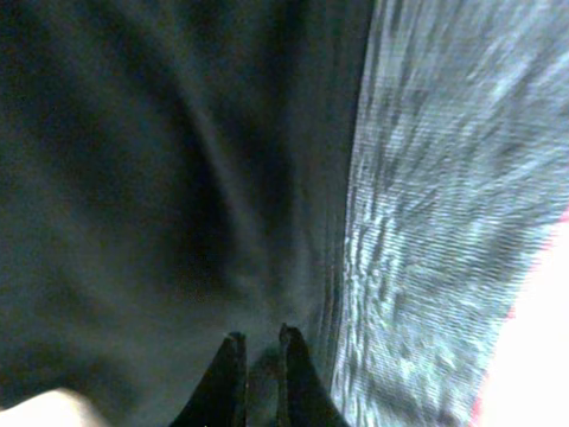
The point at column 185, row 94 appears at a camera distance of 163 millimetres.
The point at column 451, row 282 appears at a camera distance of 191 millimetres.
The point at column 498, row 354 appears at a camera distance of 204 millimetres.
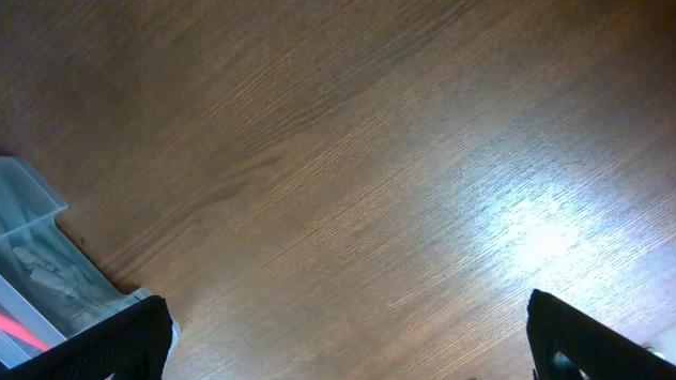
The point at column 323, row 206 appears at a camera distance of 332 millimetres.
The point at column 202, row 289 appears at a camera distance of 353 millimetres.
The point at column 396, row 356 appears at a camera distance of 371 millimetres.
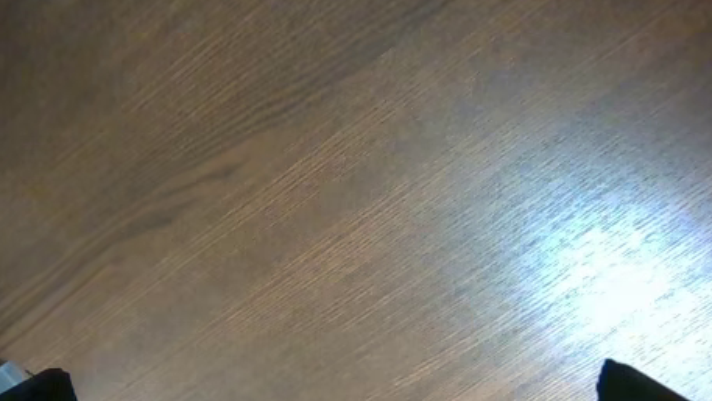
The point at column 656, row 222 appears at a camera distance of 341 millimetres.
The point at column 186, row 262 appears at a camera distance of 328 millimetres.
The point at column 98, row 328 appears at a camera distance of 334 millimetres.
